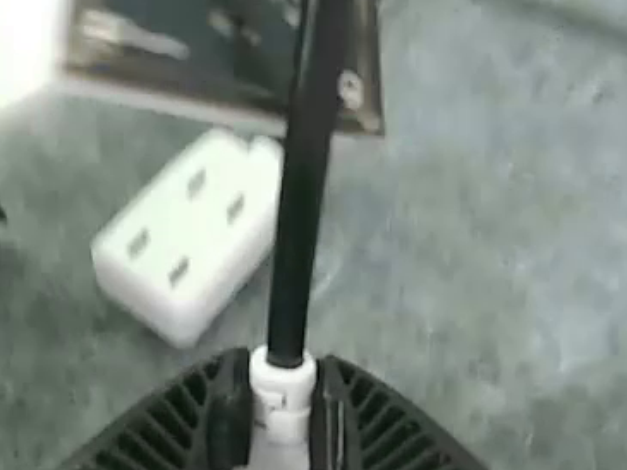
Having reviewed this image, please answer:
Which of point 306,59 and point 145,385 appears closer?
point 306,59

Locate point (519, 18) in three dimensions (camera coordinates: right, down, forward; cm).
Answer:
(6.4, -6.7, 24.2)

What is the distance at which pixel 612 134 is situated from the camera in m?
0.231

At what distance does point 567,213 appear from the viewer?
0.220 meters

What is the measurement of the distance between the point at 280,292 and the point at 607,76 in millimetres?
164

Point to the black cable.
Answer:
(315, 93)

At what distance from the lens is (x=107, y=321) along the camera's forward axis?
198mm

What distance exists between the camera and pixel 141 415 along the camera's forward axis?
0.107 metres

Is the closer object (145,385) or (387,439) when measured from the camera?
(387,439)

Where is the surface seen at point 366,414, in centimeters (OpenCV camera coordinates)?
(0.8, 2.6, 11.4)

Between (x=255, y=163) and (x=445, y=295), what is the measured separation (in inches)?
2.43

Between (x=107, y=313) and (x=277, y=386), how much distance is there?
0.093 meters

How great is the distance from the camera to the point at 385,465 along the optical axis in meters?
0.101

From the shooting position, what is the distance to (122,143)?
21.5 cm

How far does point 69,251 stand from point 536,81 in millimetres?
143

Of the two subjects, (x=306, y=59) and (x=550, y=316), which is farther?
(x=550, y=316)

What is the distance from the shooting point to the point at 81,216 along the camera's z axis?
0.207 meters

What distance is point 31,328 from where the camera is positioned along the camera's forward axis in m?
0.196
